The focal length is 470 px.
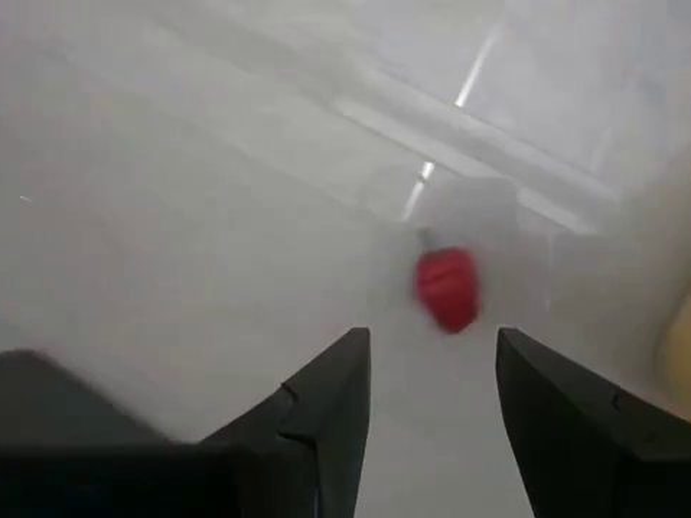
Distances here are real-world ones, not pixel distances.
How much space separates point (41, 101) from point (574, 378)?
277mm

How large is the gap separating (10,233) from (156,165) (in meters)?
0.095

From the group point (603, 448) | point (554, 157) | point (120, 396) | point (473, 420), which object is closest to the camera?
point (603, 448)

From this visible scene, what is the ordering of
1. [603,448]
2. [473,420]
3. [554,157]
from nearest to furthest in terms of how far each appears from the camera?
1. [603,448]
2. [554,157]
3. [473,420]

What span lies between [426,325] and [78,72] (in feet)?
0.686

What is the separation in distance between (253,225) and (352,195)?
50mm

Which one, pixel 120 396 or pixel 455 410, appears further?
pixel 120 396

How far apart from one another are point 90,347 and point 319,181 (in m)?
0.153

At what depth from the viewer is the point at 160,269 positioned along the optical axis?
242 mm

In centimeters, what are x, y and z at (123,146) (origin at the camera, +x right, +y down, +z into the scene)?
(-10.8, -5.5, 24.1)

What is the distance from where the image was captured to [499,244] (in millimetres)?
196

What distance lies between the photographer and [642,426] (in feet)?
0.193

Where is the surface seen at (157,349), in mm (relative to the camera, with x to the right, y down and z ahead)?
(-94, 46, 247)

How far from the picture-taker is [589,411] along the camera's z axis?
2.50 inches

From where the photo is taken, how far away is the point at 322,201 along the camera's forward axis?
0.216 metres

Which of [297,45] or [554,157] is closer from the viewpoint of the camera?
[554,157]

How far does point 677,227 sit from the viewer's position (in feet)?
0.578

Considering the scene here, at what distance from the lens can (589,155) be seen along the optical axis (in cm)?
18.3

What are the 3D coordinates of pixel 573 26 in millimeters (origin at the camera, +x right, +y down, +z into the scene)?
(92, -93, 180)

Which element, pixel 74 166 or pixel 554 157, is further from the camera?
pixel 74 166

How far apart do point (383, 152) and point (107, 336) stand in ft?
0.563

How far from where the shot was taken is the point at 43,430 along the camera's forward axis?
21.6 centimetres

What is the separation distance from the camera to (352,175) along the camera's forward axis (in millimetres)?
211
